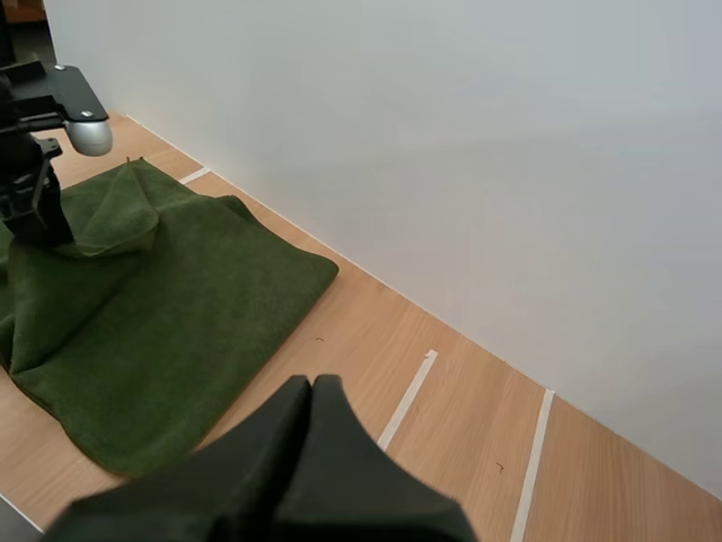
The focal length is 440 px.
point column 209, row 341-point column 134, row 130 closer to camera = point column 209, row 341
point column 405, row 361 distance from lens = 555 mm
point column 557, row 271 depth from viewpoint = 504 mm
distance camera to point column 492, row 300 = 569 mm
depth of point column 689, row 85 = 362 mm
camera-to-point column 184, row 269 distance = 539 mm
